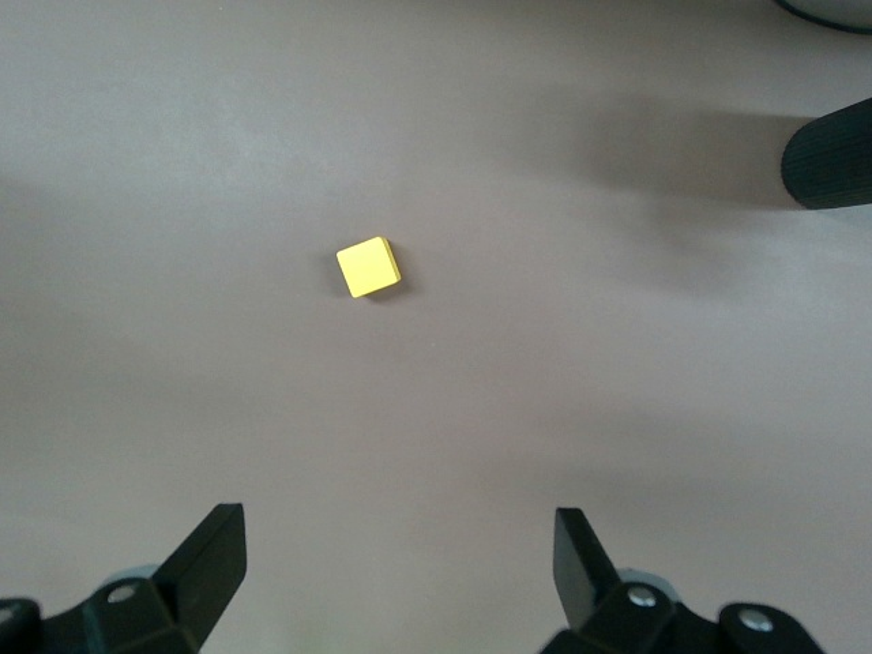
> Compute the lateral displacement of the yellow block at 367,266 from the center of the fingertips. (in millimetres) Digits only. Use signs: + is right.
-58
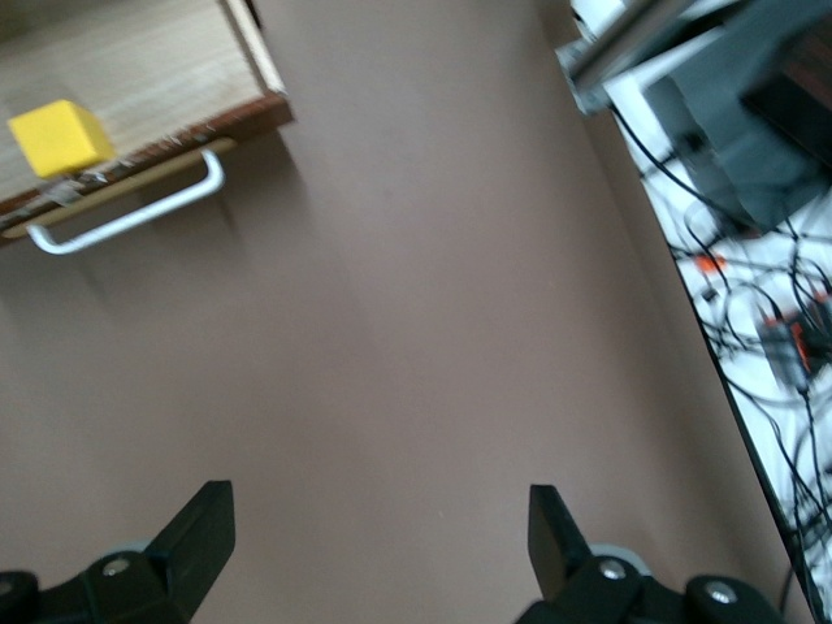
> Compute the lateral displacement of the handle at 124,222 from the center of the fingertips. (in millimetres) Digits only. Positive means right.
-242
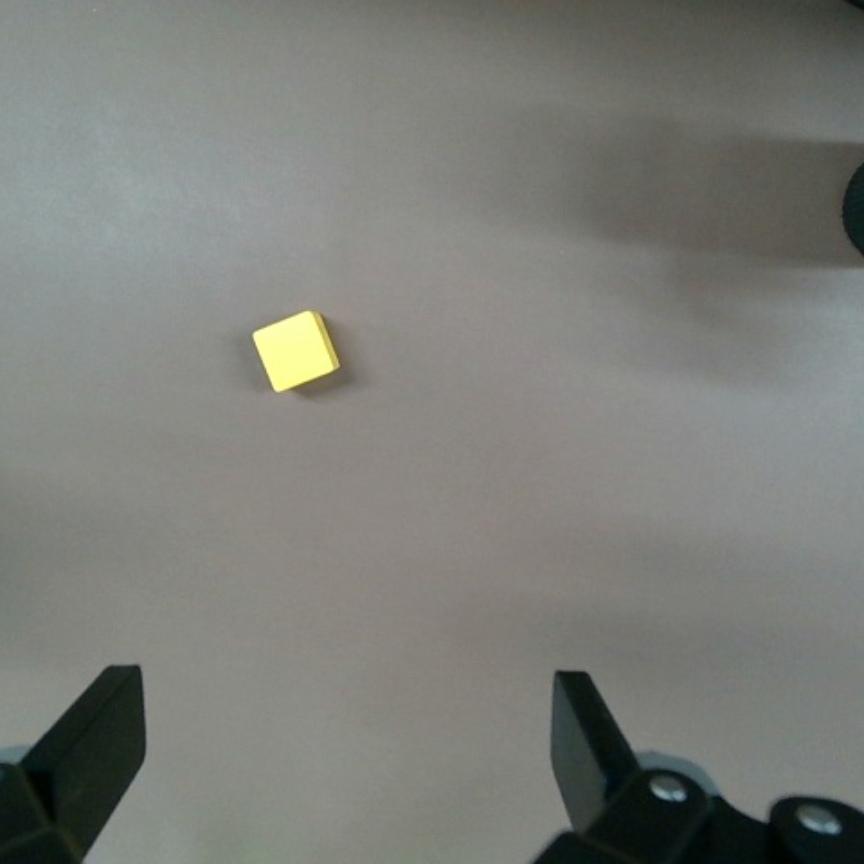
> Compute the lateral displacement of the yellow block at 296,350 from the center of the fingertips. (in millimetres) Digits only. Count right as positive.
-65
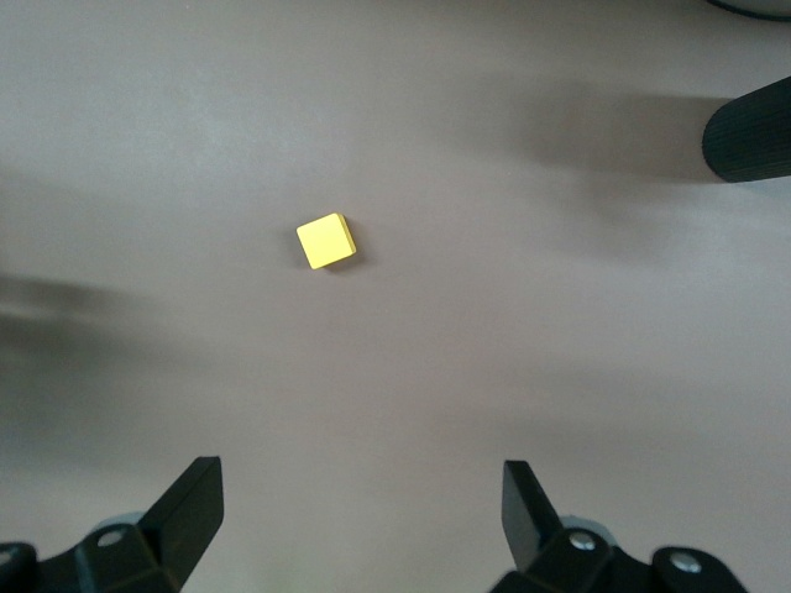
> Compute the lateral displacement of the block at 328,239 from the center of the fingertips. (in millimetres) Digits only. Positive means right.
-63
